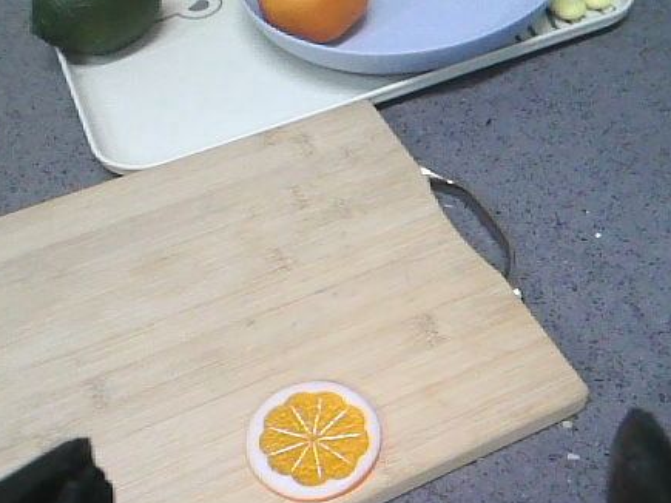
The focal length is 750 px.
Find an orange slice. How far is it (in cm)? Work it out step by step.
Position in the image: (312, 438)
Edges: (247, 441), (380, 441)
Size in the image = 380 - 247 = 133 px
Real size: about 5.7 cm
Depth = focal length * real size / size in the image = 750 * 5.7 / 133 = 32.1 cm
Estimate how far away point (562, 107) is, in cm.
47.6
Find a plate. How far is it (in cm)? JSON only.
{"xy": [404, 36], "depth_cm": 52.7}
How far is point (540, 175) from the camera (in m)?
0.44
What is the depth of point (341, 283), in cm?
38.2
